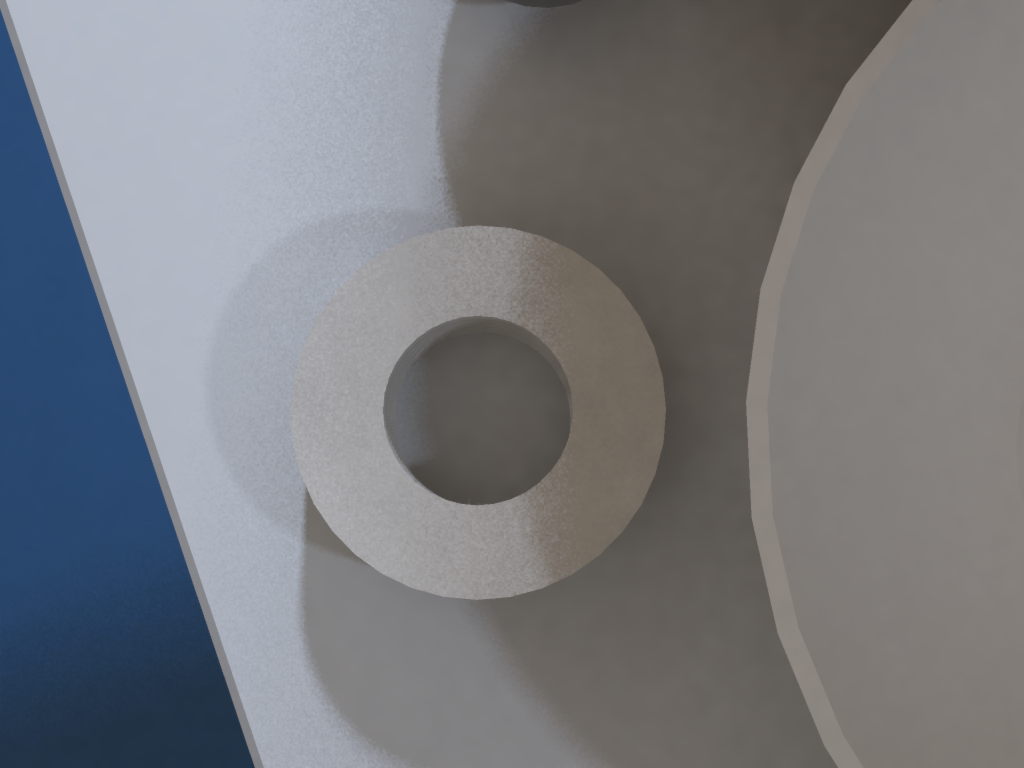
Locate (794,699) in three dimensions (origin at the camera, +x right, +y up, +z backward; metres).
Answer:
(0.050, -0.056, -0.247)

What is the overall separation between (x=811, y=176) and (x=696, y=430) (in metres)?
0.07

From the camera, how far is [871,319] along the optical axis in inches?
9.15

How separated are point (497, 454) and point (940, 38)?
0.10 meters

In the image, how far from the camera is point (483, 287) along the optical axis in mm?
237

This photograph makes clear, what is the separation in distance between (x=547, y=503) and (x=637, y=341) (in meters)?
0.03

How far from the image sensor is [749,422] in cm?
19.8

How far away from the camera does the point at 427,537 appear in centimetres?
23.3

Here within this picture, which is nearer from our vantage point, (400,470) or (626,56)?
(400,470)

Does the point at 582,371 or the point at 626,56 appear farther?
the point at 626,56

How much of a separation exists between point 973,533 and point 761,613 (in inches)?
1.55

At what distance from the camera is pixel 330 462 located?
0.23 metres

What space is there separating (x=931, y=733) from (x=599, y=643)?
0.193 ft

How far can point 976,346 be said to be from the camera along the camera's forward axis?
9.75 inches

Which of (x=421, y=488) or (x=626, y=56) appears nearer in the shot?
(x=421, y=488)

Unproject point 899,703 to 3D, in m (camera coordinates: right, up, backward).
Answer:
(0.061, -0.050, -0.218)

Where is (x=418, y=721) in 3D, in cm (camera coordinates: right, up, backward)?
(-1.7, -6.0, -24.8)

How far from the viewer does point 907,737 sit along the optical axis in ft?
0.70

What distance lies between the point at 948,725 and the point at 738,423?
63mm

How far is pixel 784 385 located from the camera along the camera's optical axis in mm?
209

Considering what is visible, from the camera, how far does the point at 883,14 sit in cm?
26.1
